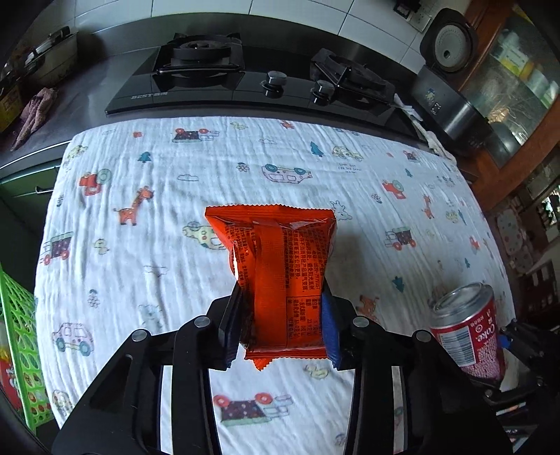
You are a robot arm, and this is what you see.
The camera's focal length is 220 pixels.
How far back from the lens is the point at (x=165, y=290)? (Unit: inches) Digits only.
5.6
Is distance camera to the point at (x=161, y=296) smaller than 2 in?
No
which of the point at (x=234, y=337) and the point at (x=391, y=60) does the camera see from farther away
point at (x=391, y=60)
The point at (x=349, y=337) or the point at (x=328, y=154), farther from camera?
point at (x=328, y=154)
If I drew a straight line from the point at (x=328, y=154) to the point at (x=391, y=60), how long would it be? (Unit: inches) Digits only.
31.6
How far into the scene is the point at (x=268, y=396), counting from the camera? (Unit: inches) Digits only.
4.8
